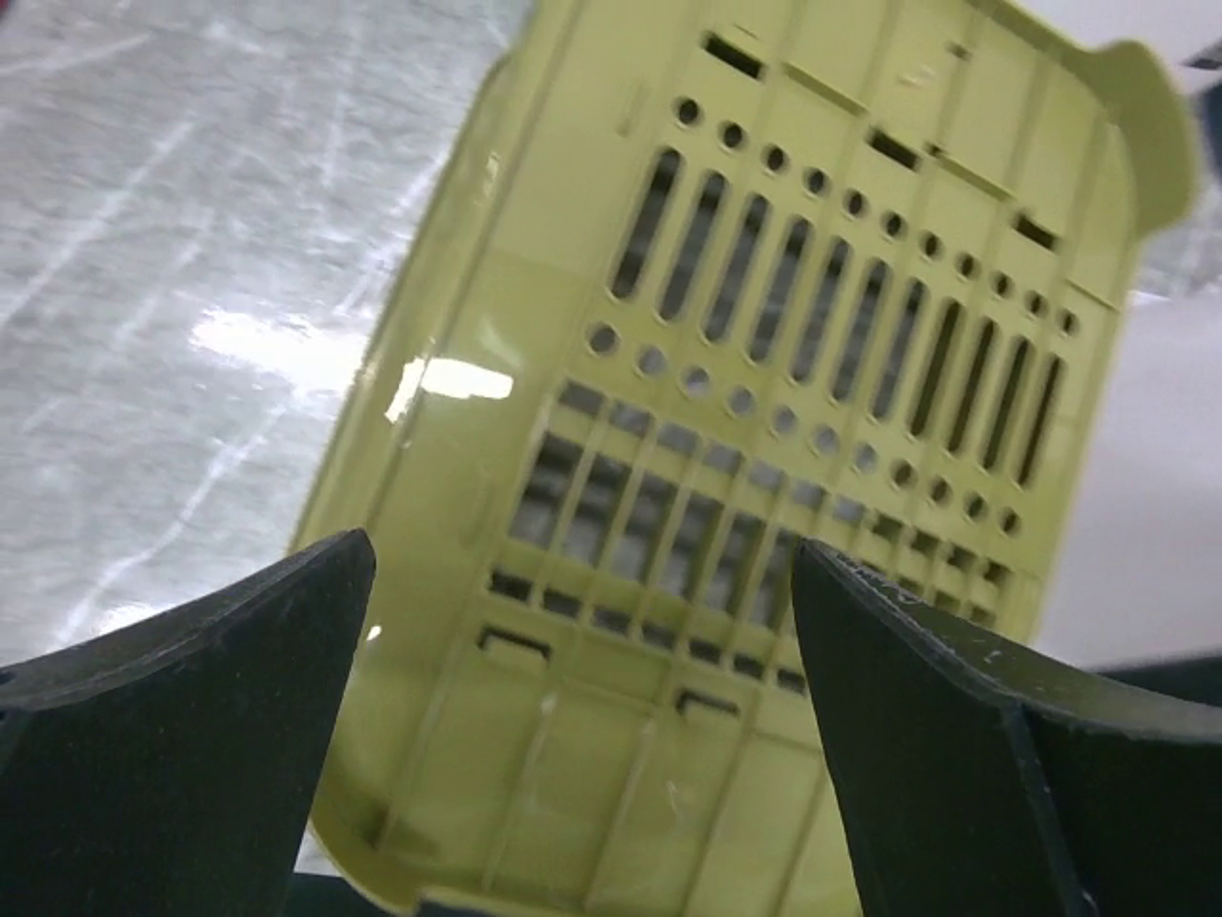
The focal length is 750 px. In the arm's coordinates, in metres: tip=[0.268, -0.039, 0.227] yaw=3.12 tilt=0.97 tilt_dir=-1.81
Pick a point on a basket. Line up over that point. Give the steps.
Basket: at (766, 276)
Going straight down, the gripper lands at: (515, 537)
Offset right in the picture ≈ 0.077 m
Offset up in the picture ≈ 0.082 m
Picture right, in the arm's axes = (cos(yaw), sin(yaw)) = (cos(3.12), sin(3.12)) = (-1.000, 0.022)
Picture up, in the arm's axes = (-sin(yaw), cos(yaw)) = (-0.022, -1.000)
Move = offset right × picture right + offset up × picture up = 0.077 × (-1.000, 0.022) + 0.082 × (-0.022, -1.000) = (-0.079, -0.080) m
Goal = tip + move = (0.268, -0.039) + (-0.079, -0.080) = (0.189, -0.119) m
Length of the move = √((-0.079)² + (-0.080)²) = 0.112 m
Lined up to begin with (within 0.02 m)? 0.112 ≥ 0.02, so no
